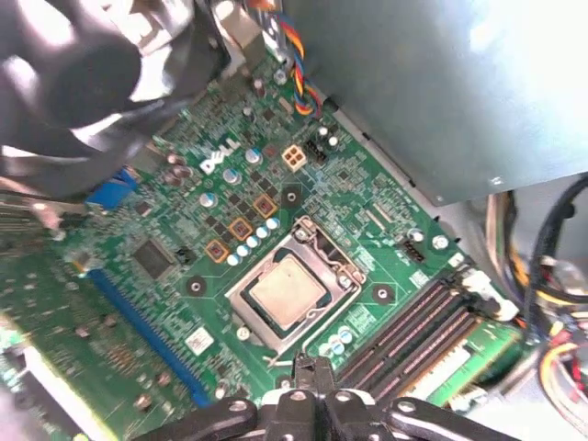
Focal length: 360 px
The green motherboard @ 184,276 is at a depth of 21.0 centimeters.
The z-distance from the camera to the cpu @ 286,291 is 20.2 centimeters.
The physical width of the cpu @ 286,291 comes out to 3.3 centimeters.
